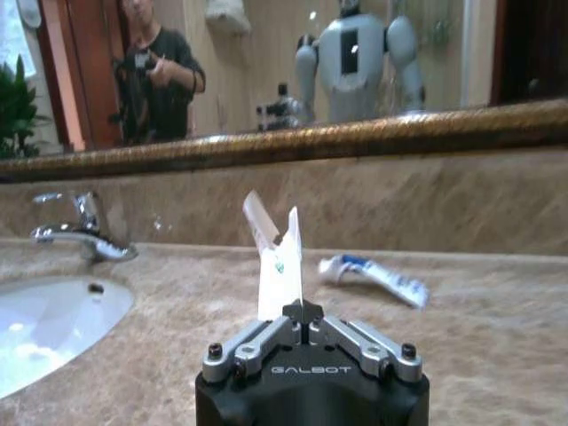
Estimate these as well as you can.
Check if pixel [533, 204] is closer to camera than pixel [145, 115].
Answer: yes
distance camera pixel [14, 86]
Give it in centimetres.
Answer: roughly 107.5cm
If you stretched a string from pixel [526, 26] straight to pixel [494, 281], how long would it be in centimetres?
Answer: roughly 125.9cm
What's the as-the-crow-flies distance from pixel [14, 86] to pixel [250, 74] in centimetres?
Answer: roughly 208.8cm
